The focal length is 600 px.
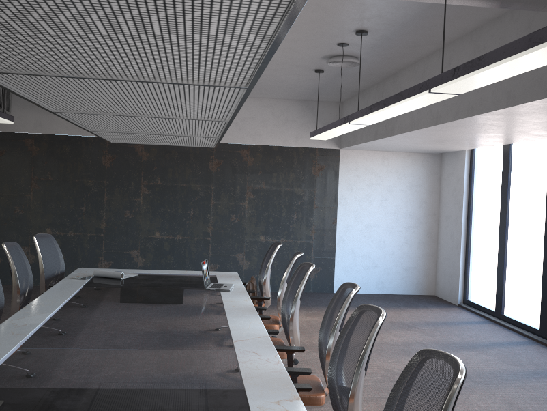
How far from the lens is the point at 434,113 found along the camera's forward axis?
21.4 ft

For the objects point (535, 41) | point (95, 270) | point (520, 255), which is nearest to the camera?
point (535, 41)

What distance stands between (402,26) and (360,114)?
94 centimetres

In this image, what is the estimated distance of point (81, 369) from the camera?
3357 mm

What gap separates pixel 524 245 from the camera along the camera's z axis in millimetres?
8271

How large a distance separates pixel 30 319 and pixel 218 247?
6056 millimetres

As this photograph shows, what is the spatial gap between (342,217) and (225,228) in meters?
2.08

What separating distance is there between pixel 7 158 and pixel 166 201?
269 centimetres

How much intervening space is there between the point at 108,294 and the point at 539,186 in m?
5.65

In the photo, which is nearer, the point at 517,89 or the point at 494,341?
the point at 517,89

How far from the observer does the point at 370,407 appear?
5.10 meters

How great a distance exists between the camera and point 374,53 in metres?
6.77

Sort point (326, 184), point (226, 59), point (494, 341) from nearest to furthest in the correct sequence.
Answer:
1. point (226, 59)
2. point (494, 341)
3. point (326, 184)

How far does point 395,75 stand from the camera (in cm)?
786

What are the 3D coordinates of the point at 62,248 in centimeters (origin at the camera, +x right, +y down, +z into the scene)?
(-354, 73, 1009)

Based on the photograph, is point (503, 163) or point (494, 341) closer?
point (494, 341)

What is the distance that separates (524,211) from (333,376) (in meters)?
5.79

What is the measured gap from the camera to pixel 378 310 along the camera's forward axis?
3.30 metres

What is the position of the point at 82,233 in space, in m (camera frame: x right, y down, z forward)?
(-3.21, 0.46, 10.13)

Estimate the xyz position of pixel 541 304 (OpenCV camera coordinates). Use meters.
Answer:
(3.42, 1.27, 7.81)

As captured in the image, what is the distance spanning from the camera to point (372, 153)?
1074 centimetres

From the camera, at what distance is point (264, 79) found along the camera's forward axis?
8.65 meters

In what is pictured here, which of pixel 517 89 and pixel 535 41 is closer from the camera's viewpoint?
pixel 535 41
